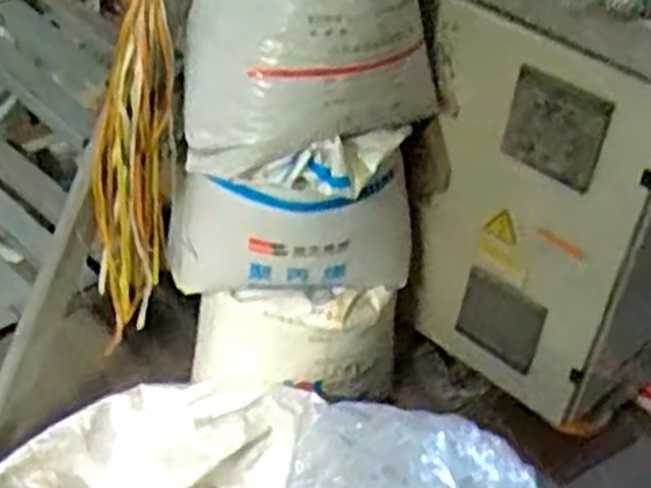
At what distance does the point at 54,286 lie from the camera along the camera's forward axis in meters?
1.392

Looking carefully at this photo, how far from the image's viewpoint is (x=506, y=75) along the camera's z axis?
1.288 m

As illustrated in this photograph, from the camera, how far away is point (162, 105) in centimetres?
125.2

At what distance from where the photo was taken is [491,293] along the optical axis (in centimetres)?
149.4

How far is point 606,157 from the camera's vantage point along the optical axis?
1.272 meters

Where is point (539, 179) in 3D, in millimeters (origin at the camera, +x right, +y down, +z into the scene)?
(305, -92, 1347)

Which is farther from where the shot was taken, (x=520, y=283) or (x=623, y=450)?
(x=623, y=450)

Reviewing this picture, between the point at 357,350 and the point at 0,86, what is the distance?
30.30 inches

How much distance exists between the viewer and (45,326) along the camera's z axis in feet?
4.680

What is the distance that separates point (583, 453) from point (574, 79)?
69.1cm

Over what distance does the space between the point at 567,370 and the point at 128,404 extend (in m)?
0.688

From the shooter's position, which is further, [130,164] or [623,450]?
[623,450]

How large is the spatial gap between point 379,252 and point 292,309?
6.12 inches

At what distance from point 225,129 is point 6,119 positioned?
627 mm

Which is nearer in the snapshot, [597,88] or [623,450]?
[597,88]

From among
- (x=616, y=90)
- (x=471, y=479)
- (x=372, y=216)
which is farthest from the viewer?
(x=372, y=216)

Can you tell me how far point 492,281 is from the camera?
1481 mm

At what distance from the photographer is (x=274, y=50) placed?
1.171 metres

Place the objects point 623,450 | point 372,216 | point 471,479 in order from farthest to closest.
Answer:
point 623,450 → point 372,216 → point 471,479

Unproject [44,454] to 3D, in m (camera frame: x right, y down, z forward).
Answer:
(-0.429, 0.322, 1.403)

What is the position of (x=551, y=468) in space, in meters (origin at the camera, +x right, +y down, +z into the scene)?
(0.384, 0.383, 1.619)

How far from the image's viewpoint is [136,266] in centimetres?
137.8

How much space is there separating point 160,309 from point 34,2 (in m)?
0.631
